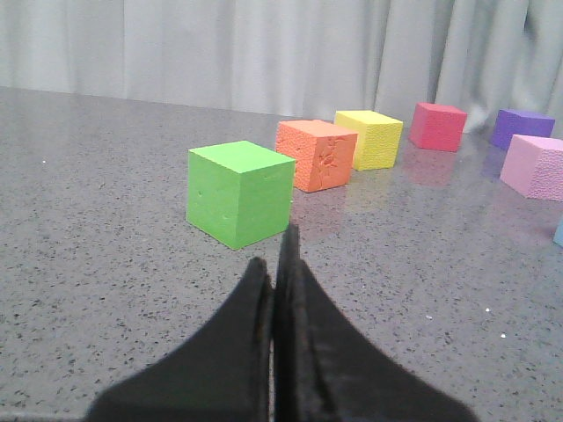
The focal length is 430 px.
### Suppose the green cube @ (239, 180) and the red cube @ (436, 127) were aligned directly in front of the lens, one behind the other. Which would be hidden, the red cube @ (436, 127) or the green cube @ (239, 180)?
the red cube

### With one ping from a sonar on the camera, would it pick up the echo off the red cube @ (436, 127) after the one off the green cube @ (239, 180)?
yes

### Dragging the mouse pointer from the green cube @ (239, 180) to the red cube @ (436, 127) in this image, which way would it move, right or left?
right

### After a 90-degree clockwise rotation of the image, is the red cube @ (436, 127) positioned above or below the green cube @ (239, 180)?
below

